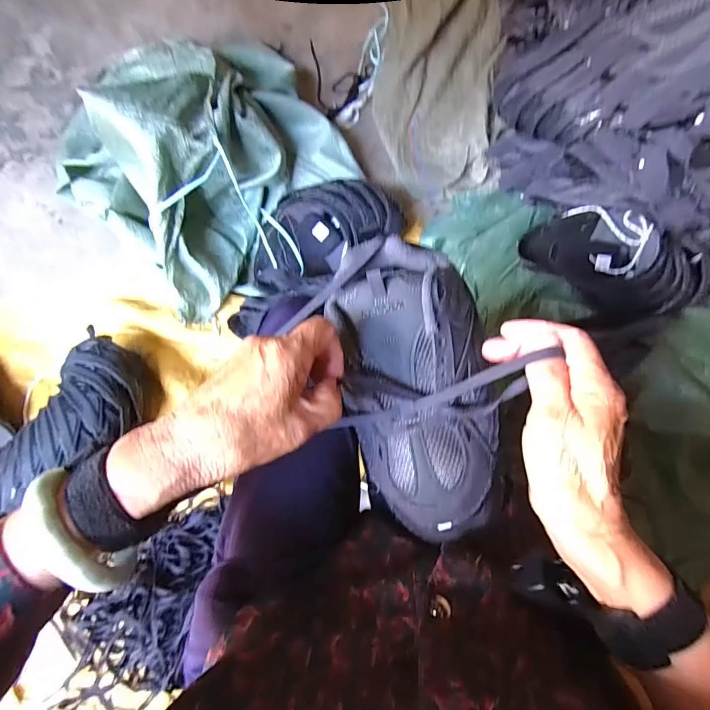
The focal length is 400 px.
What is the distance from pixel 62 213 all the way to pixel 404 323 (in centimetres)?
99.2

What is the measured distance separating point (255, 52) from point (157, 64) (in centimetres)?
23.7

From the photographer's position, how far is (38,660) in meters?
0.682

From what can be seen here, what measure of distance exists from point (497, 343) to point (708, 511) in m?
0.759

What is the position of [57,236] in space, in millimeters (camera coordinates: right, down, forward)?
(-687, -273, 926)

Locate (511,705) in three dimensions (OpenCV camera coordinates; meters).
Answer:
(0.078, 0.174, 0.199)

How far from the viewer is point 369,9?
1.028 metres

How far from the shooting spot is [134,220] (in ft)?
2.467

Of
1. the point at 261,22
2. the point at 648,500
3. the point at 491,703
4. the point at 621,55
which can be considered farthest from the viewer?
the point at 261,22

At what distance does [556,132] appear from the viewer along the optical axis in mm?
767

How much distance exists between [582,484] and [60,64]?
1464 millimetres

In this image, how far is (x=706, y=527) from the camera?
28.84 inches

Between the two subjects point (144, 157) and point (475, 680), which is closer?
point (475, 680)

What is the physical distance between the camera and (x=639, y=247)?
0.762 metres

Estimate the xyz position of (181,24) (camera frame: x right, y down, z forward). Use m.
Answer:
(-0.455, -0.865, 1.050)

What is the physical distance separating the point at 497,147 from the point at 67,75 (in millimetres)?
1108

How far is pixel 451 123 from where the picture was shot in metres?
0.959

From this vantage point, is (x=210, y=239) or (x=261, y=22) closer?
(x=210, y=239)

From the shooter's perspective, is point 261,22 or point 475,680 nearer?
point 475,680

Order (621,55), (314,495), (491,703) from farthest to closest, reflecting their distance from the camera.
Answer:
1. (621,55)
2. (314,495)
3. (491,703)

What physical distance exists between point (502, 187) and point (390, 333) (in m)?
0.761

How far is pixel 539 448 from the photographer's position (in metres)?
0.240

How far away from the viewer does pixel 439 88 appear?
1001 millimetres
